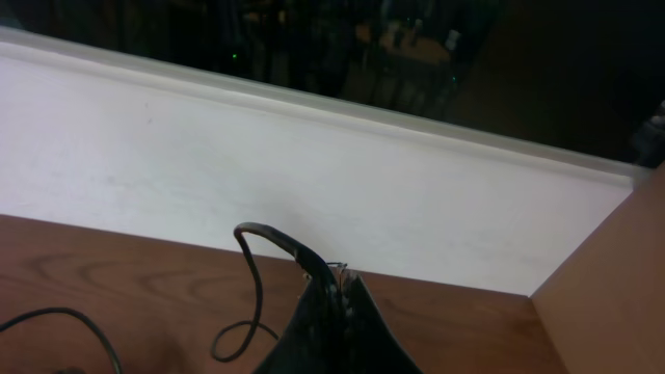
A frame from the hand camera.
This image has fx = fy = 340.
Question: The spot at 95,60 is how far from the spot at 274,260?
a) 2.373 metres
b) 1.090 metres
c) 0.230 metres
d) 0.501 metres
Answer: d) 0.501 metres

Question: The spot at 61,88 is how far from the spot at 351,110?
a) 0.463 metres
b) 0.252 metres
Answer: a) 0.463 metres

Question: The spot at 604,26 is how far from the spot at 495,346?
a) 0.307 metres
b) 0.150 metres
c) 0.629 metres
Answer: c) 0.629 metres

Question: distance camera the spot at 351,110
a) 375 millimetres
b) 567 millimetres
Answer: b) 567 millimetres

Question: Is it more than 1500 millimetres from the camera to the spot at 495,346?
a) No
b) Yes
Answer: a) No

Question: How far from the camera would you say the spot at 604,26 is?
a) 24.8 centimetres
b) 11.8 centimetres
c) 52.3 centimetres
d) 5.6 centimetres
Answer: c) 52.3 centimetres

